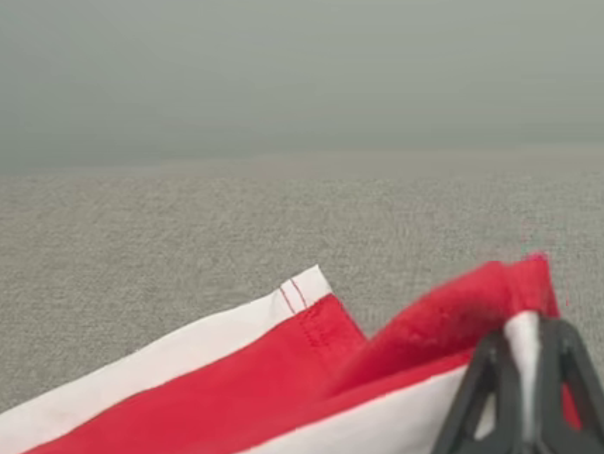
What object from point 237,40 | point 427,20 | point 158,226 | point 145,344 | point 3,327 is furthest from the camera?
point 237,40

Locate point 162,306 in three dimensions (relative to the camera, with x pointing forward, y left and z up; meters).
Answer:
(0.325, 0.056, -0.035)

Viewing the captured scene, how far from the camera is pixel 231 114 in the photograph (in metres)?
0.755

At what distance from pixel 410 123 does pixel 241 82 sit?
164 millimetres

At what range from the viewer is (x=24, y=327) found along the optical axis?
0.340 metres

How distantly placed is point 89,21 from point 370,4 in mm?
267

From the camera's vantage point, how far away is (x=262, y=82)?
28.36 inches

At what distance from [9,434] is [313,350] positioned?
0.106 metres

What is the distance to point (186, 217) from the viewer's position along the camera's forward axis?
38.7cm

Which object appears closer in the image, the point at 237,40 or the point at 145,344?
the point at 145,344

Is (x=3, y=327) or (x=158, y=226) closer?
(x=3, y=327)

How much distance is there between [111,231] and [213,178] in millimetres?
61

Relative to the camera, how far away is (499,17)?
602 millimetres

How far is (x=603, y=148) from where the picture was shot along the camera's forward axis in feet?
1.150

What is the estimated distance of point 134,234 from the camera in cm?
38.4

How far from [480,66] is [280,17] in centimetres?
18.2

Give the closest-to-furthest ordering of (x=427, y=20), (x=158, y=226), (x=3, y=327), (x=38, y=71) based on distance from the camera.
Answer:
(x=3, y=327), (x=158, y=226), (x=427, y=20), (x=38, y=71)

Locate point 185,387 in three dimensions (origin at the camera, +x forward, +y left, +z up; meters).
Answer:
(0.270, 0.040, -0.058)

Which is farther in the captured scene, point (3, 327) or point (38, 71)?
point (38, 71)

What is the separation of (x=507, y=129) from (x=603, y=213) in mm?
371

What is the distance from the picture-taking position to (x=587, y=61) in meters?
0.595

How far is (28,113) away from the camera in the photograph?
0.834m

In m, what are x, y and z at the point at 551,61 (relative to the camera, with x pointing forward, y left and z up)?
(0.607, -0.218, 0.152)
